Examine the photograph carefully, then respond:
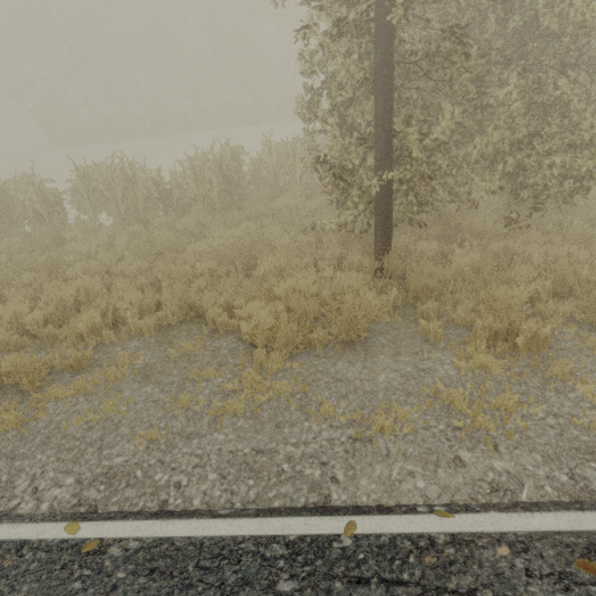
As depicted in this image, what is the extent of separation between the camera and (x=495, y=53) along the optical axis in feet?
24.7

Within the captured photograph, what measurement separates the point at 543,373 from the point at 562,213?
5.60 meters

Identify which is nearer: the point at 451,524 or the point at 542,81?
the point at 451,524

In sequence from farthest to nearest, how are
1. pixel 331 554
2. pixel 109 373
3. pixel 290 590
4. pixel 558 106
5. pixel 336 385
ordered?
pixel 558 106 > pixel 109 373 > pixel 336 385 > pixel 331 554 > pixel 290 590

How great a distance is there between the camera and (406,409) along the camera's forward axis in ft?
15.1

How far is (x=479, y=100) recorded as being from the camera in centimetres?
799

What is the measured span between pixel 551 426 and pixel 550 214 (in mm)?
5203

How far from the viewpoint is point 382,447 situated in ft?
13.6

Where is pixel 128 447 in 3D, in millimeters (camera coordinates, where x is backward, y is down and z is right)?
(-4366, 1654, -1870)

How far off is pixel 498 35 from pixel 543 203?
9.56 ft

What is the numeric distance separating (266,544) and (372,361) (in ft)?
9.26

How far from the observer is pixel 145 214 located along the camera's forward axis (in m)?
11.8

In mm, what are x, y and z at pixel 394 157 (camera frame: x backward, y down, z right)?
(-7409, -2242, 1542)

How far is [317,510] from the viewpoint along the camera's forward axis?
136 inches

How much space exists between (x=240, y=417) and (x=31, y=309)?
566cm

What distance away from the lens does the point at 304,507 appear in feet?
11.5

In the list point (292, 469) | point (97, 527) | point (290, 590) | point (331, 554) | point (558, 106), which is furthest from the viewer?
point (558, 106)

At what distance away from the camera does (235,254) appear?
8.60 m

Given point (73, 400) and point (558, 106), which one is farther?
point (558, 106)

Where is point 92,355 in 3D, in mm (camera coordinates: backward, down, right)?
(-6014, 862, -3067)

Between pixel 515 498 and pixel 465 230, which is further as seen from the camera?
pixel 465 230
